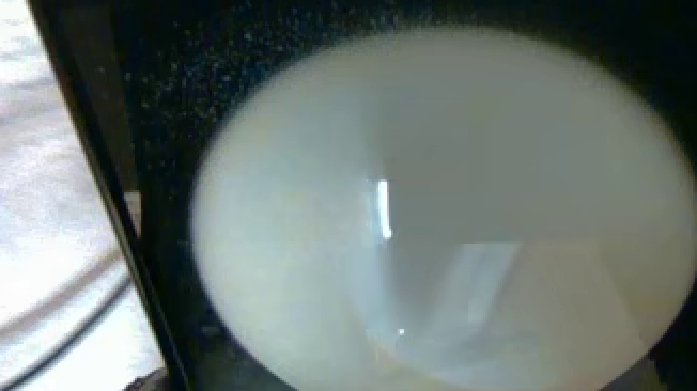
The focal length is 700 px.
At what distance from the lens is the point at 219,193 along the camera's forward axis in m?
0.076

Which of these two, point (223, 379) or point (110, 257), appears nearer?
point (223, 379)

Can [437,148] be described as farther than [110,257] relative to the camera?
No

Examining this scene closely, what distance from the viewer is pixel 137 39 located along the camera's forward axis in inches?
2.74

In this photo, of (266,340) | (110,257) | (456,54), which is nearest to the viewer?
(456,54)

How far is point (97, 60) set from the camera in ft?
0.235

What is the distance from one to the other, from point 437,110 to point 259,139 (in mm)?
18

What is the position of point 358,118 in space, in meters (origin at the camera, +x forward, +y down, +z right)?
(0.069, -0.008, 0.001)

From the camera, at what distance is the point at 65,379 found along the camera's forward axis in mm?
323

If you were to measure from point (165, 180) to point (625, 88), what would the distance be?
0.157 feet

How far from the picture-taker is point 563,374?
8.2cm

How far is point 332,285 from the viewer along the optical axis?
0.262 feet

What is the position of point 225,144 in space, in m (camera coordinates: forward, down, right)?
(0.073, -0.005, -0.012)

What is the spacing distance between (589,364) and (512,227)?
0.073ft

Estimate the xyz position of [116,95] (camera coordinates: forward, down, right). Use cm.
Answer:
(7.3, -1.0, -2.2)

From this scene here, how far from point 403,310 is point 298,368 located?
0.053 feet

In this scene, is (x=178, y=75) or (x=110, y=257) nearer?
(x=178, y=75)

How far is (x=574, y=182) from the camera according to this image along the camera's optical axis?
69 millimetres

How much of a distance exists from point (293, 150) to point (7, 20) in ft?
0.443

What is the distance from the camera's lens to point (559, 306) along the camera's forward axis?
7.7 centimetres

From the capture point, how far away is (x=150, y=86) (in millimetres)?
72

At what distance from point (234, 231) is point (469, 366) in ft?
0.104

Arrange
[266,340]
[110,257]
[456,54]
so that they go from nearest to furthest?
[456,54] < [266,340] < [110,257]
